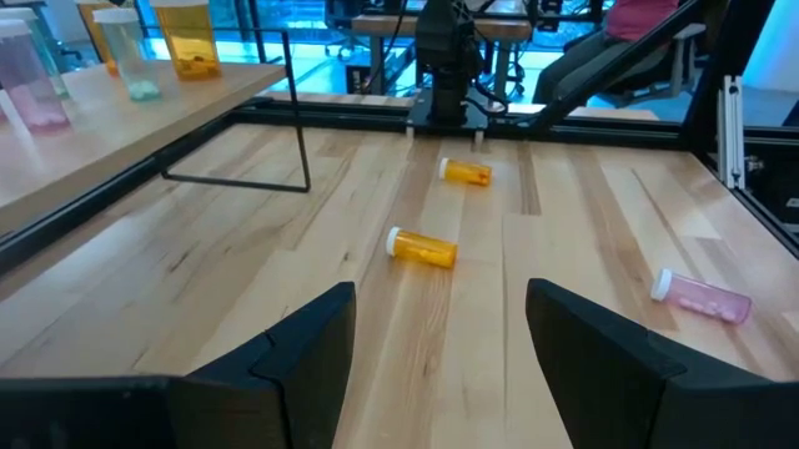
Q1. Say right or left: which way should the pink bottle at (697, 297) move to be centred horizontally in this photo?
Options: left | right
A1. left

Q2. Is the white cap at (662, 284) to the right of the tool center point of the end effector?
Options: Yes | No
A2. Yes

